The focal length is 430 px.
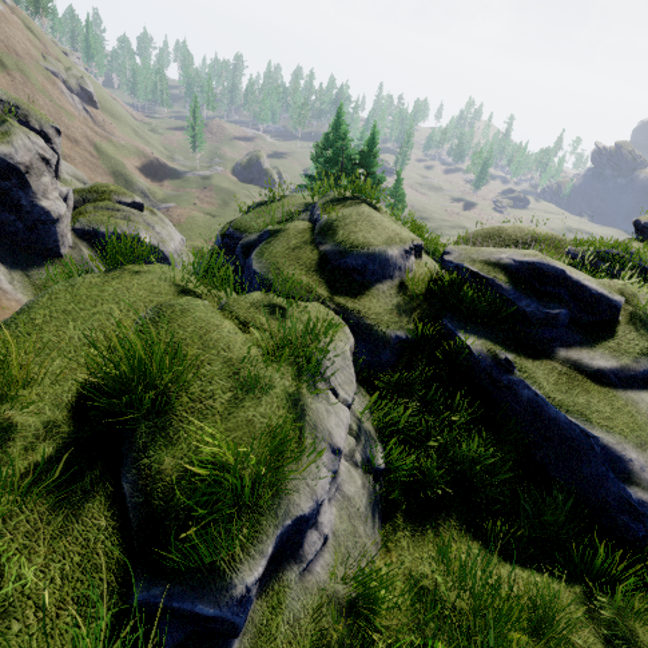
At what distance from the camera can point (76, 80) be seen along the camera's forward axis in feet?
251

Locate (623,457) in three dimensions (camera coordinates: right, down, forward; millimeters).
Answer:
(4136, 1841, 5567)

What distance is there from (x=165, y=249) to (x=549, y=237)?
56.3ft

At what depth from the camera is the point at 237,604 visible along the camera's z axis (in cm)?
329

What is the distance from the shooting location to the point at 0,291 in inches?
593

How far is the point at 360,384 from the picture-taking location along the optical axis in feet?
24.7

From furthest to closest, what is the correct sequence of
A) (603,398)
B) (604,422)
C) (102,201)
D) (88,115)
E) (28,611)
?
(88,115) > (102,201) > (603,398) > (604,422) > (28,611)

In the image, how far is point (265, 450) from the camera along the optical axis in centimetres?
387

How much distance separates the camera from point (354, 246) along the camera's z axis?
330 inches

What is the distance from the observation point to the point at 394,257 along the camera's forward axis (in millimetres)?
8935

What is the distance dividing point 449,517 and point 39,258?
1690 centimetres

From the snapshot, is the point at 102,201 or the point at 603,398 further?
the point at 102,201

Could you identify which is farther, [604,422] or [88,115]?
[88,115]

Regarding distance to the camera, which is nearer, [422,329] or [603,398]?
[603,398]

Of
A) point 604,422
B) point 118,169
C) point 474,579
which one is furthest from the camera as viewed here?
point 118,169

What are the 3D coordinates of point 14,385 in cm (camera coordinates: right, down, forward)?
(-274, 55, 402)

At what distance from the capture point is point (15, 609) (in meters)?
2.96

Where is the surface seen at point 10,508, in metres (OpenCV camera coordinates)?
(-2.33, 1.38, 3.36)

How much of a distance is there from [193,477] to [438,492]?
402cm

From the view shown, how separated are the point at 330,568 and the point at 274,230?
7.19 m

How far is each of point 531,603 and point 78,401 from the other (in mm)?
5452

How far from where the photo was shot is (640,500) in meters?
5.29

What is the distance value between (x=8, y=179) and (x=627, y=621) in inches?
758
